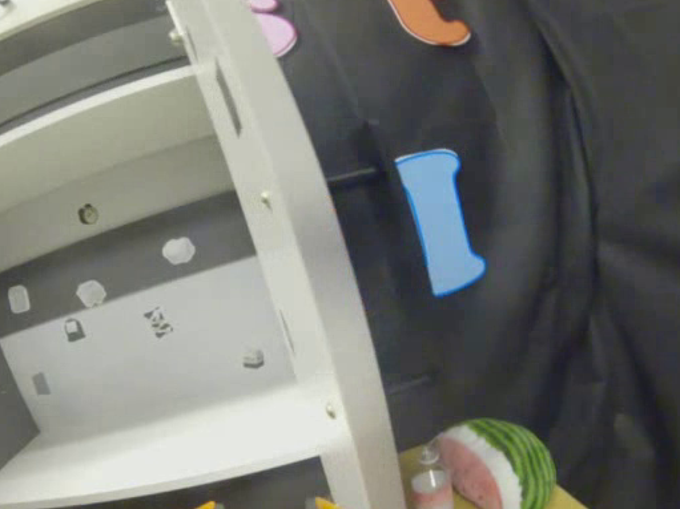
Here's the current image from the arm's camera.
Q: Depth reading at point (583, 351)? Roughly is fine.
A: 27 inches
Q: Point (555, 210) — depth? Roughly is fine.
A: 26 inches
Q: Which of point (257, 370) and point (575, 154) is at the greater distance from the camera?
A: point (575, 154)
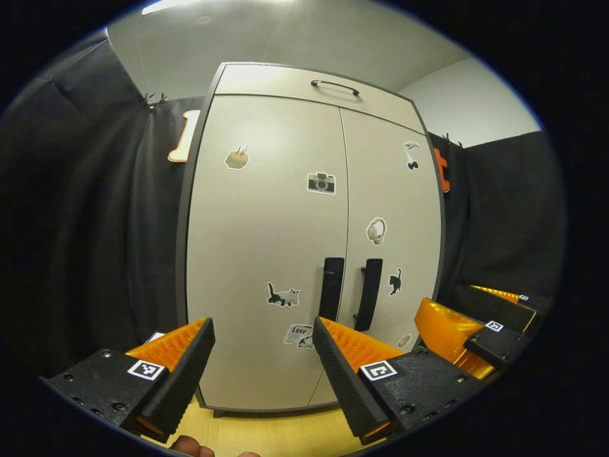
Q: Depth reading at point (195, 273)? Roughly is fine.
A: 11 inches
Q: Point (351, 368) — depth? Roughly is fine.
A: 3 inches
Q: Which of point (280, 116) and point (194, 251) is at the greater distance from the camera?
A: point (280, 116)
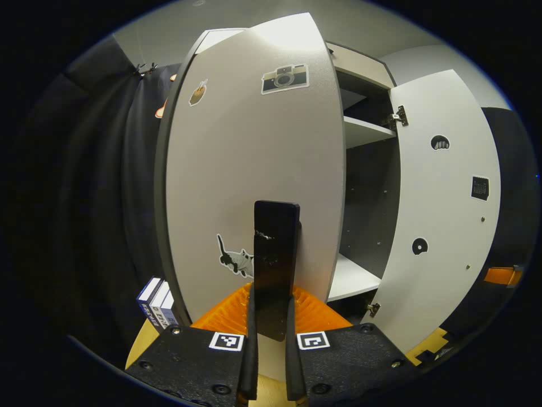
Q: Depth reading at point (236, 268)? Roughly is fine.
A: 7 inches
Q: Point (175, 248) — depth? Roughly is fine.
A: 9 inches
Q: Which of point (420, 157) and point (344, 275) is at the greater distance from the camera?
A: point (344, 275)
